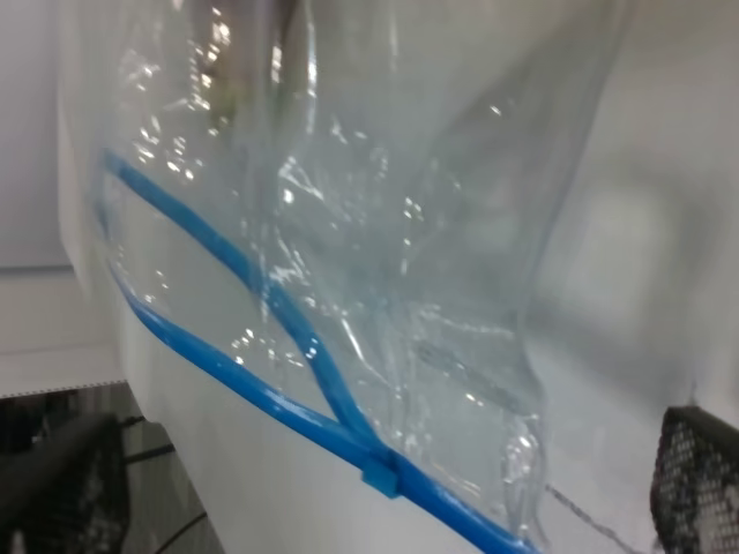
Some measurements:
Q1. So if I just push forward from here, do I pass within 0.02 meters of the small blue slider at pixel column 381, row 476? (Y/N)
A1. N

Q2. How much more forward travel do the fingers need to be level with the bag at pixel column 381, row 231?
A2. About 0.128 meters along the axis.

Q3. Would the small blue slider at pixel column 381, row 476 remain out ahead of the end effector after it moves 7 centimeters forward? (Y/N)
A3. N

